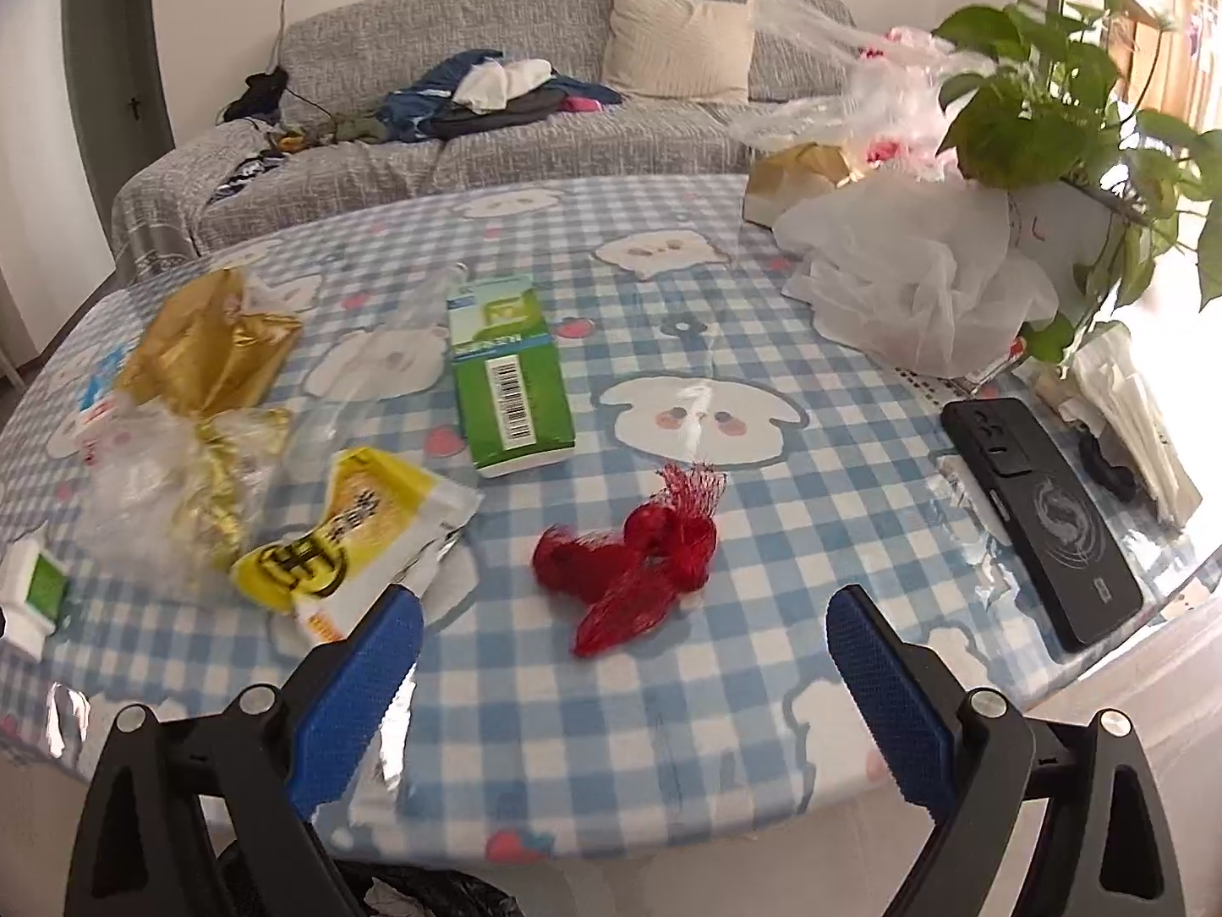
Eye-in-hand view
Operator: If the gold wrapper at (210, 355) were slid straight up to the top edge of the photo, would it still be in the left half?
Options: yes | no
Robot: yes
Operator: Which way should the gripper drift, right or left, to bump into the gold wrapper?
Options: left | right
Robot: left
